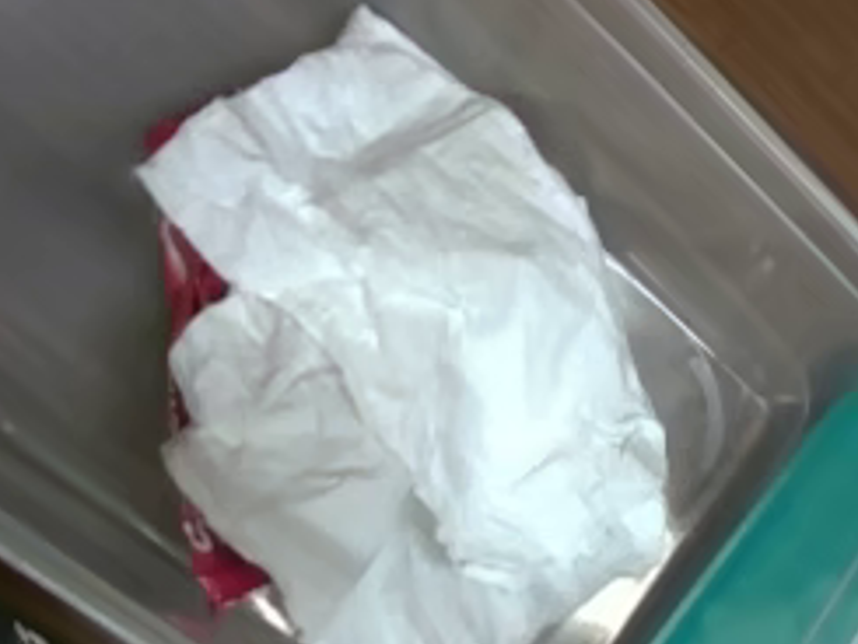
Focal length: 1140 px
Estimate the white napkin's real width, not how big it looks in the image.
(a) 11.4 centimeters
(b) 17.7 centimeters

b

